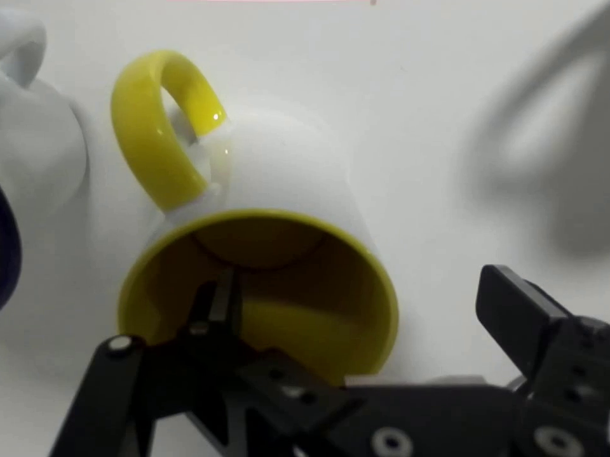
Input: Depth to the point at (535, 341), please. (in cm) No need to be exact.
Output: About 13 cm.
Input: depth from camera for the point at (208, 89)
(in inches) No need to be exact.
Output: About 7 in.
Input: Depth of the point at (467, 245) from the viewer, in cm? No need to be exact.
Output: About 24 cm.
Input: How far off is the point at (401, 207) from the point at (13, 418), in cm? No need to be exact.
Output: About 28 cm.
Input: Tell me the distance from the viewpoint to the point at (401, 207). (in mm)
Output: About 221 mm.
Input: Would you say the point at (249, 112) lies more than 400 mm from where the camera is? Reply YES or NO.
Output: NO.
